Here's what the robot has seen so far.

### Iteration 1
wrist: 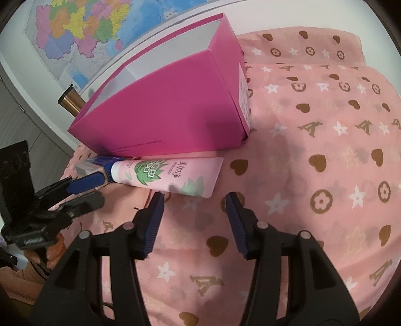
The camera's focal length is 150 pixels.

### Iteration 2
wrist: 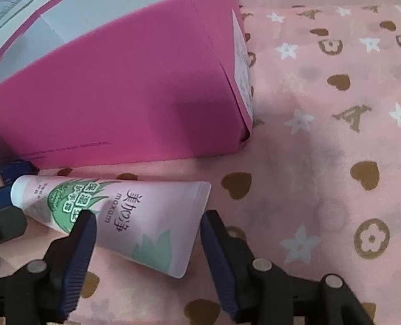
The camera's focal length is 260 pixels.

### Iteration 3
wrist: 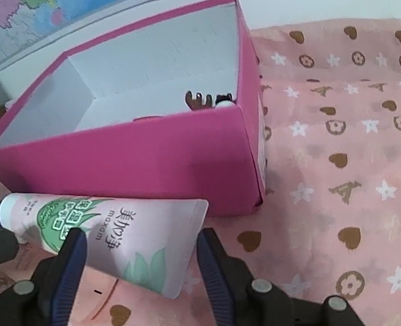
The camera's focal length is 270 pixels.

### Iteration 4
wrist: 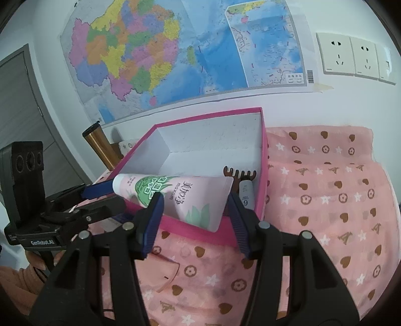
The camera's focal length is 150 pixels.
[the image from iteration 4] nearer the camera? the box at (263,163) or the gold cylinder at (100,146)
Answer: The box.
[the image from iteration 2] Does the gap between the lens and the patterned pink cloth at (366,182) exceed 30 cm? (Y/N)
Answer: N.
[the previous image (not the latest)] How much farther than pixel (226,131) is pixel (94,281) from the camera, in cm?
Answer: 4 cm.
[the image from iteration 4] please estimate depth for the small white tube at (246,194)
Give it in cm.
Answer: 24 cm.
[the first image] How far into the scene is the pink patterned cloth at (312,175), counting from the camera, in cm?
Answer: 10 cm.
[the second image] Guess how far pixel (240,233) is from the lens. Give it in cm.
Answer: 13 cm.
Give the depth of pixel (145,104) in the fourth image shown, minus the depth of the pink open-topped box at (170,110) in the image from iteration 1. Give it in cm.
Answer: 32 cm.
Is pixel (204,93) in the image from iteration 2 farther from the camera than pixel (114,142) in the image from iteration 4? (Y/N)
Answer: N.
